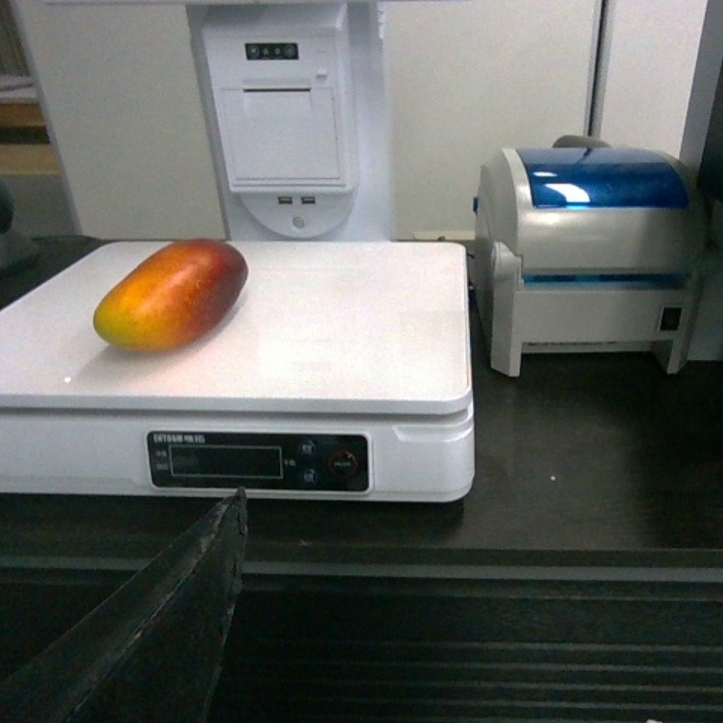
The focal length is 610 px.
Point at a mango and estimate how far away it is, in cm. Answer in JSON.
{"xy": [172, 295], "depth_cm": 37.2}
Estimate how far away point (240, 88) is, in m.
0.556
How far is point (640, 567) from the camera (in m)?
0.375
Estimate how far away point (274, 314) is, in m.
0.443
